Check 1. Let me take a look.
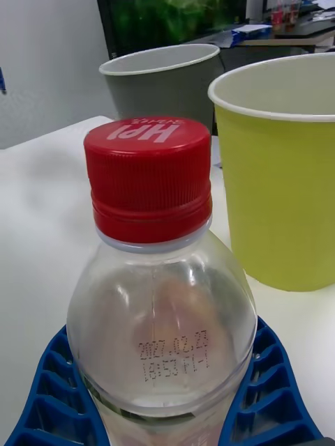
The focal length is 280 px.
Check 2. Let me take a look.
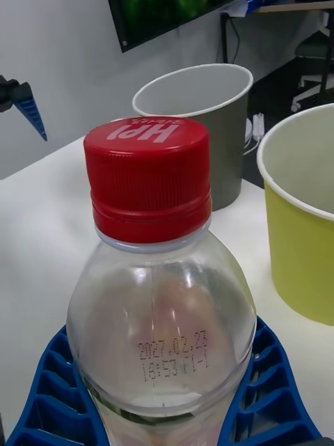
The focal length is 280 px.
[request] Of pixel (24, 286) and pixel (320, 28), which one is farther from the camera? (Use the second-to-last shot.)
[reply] pixel (320, 28)
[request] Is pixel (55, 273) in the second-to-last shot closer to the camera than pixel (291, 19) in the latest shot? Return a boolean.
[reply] True
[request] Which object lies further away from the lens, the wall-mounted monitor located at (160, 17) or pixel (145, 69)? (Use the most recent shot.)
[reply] pixel (145, 69)
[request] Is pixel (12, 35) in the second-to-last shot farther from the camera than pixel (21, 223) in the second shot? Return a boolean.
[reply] True
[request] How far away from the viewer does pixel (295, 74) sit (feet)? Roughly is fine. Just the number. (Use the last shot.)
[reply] 9
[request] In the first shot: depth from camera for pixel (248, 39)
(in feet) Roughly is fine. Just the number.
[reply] 6
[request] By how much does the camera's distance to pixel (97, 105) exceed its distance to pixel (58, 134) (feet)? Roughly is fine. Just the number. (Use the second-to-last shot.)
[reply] 3
